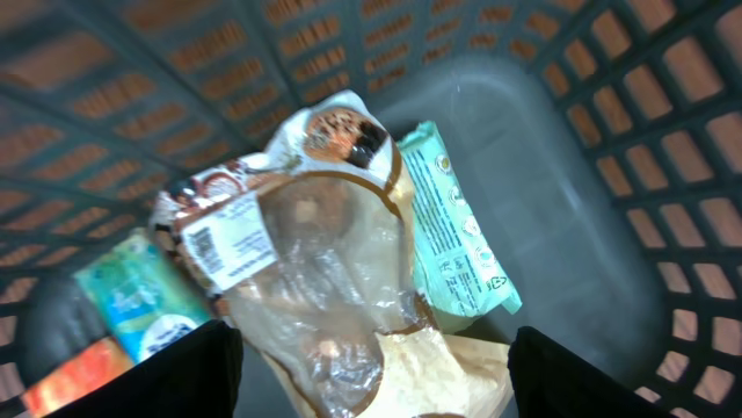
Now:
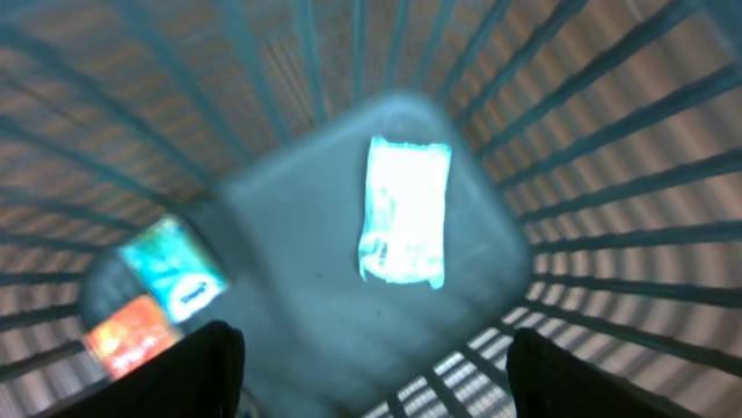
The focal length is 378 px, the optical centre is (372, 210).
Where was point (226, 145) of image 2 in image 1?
[212, 133]
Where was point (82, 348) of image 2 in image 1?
[23, 408]
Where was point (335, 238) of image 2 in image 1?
hidden
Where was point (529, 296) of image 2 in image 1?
[659, 371]
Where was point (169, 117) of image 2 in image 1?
[85, 88]
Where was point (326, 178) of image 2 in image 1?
hidden
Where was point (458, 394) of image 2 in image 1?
out of view
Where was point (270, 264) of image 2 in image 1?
hidden
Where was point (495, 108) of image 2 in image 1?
[648, 81]
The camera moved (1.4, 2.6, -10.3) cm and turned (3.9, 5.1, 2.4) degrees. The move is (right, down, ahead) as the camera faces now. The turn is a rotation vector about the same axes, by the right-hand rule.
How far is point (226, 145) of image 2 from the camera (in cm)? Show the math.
In image 1: (212, 133)
Lens distortion: small
Without the rotation = (212, 133) rotated by (-3.9, -5.1, -2.4) degrees = (170, 164)
Parallax in x = 170 - 226 = -56 px
Pixels from centre = 170 - 372 = -202 px
Depth = (focal length * move right - pixels from centre * move ahead) / parallax = (378 * 1.4 - (-202) * (-10.3)) / (-56) = (529.2 - 2080.6) / (-56) = -1551.4 / (-56) = 27.7 cm
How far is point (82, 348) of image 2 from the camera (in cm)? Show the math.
In image 1: (23, 408)
Lens distortion: small
Without the rotation = (23, 408) rotated by (-3.9, -5.1, -2.4) degrees = (-52, 481)
Parallax in x = -52 - 82 = -134 px
Pixels from centre = -52 - 372 = -424 px
Depth = (focal length * move right - pixels from centre * move ahead) / parallax = (378 * 1.4 - (-424) * (-10.3)) / (-134) = (529.2 - 4367.2) / (-134) = -3838 / (-134) = 28.6 cm
